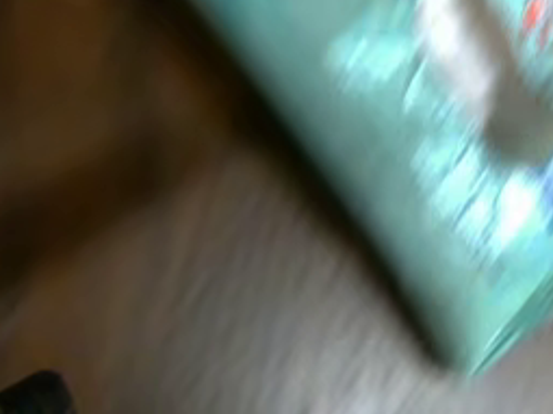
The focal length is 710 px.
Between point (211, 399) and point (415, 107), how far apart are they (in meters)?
0.068

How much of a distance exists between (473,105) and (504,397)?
0.085 m

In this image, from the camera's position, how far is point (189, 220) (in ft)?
0.454

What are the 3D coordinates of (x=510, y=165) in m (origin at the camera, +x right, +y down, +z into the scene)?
(0.045, -0.008, 0.131)

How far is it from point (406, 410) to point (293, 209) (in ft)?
0.180

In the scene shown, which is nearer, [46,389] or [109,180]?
[46,389]

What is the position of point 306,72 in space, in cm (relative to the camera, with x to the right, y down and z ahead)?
(0.5, -2.3, 12.1)

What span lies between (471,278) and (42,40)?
3.53 inches

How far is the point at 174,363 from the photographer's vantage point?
13.8cm

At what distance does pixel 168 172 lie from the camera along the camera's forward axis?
0.446ft

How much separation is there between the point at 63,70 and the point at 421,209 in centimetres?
6.7

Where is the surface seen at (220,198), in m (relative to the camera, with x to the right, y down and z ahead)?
(-0.010, -0.002, 0.141)

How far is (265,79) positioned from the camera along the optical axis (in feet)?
0.397

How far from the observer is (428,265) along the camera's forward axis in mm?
136

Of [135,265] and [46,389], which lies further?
[135,265]

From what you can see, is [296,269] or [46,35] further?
[296,269]

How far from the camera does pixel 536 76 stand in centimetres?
13.1

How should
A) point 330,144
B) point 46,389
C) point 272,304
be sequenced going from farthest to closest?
1. point 272,304
2. point 330,144
3. point 46,389

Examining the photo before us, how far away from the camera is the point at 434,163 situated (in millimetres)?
130

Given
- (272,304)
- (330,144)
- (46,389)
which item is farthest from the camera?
(272,304)

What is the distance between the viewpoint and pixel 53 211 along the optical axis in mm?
128

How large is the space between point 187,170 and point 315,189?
0.027m

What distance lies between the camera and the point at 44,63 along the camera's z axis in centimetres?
12.7
